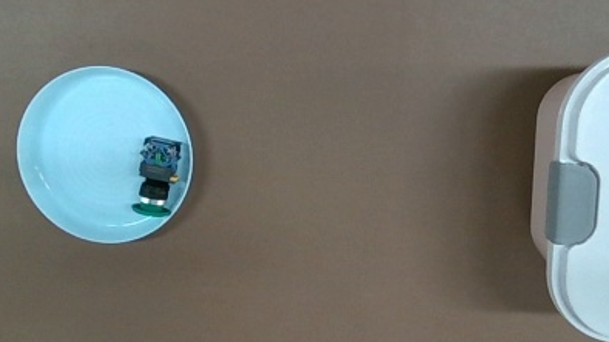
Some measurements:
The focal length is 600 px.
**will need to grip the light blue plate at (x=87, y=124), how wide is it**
18.0 centimeters

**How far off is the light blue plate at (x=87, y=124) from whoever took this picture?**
62.2 centimeters

